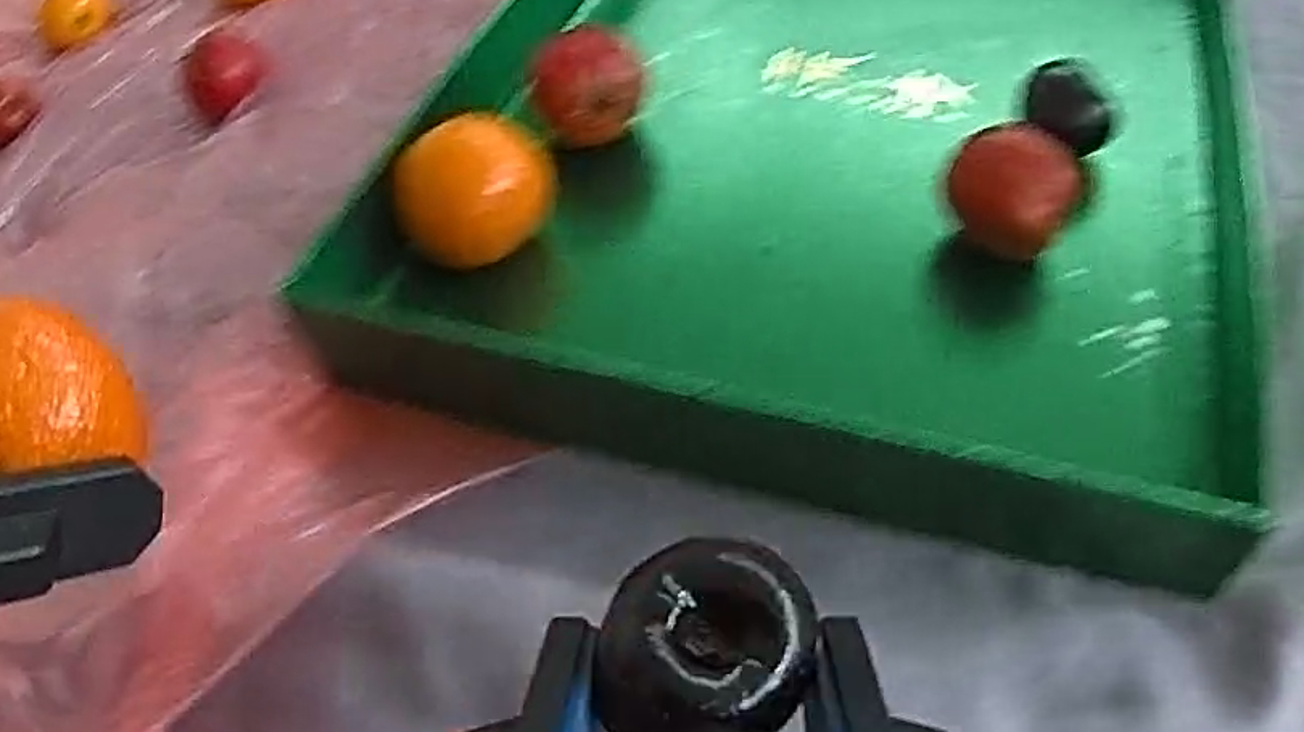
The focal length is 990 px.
Q1. Suppose the small dark round fruit located at (707, 642) is to be moved into the orange located at (474, 184)'s column of the photo. Is the needed shift toward the left?
A1. yes

Q2. After turning the image a quarter turn clockwise, would the orange located at (474, 184) sit below or above the small dark round fruit located at (707, 642)?
A2. above

